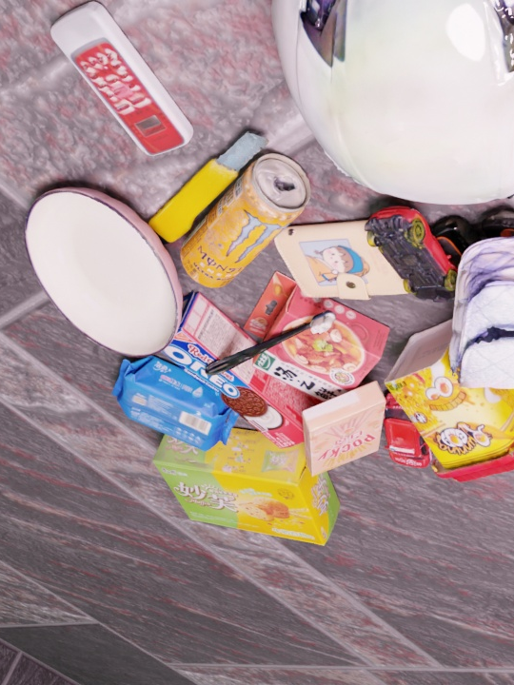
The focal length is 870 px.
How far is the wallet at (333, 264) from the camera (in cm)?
78.8
